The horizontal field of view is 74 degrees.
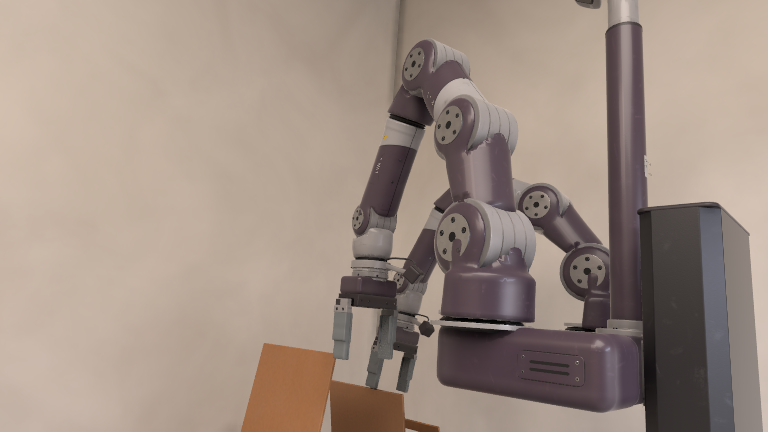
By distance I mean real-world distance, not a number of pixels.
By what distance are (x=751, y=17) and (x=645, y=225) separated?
3.088ft

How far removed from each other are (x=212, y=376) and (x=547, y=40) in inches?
54.69

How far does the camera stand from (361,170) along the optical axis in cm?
184.5

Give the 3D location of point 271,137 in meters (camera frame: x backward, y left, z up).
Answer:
(-1.569, 0.347, 0.242)

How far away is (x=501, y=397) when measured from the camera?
1454 mm

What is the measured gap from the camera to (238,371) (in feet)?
4.665

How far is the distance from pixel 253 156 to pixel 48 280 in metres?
0.620

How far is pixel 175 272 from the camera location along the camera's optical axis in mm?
1316

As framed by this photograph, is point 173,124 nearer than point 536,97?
Yes

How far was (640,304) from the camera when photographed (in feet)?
2.234

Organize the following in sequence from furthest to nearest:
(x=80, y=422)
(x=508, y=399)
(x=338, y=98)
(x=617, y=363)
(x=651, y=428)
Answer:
(x=338, y=98) → (x=508, y=399) → (x=80, y=422) → (x=651, y=428) → (x=617, y=363)

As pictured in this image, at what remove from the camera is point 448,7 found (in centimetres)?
189.8

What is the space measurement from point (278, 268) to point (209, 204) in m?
0.289

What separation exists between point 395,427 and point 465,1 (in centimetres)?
148.0

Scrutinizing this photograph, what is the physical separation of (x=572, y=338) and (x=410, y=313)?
0.610 metres

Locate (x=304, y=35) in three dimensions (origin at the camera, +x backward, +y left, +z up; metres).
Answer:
(-1.701, 0.266, 0.603)

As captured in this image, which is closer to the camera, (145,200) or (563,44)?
(145,200)

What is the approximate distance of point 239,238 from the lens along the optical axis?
1.459 m

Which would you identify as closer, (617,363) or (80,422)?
(617,363)

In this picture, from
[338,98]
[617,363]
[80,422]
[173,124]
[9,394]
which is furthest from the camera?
[338,98]

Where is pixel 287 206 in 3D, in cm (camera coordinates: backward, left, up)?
(-159.2, 30.2, 3.0)

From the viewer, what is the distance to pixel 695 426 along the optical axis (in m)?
0.538

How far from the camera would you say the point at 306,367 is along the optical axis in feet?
3.083
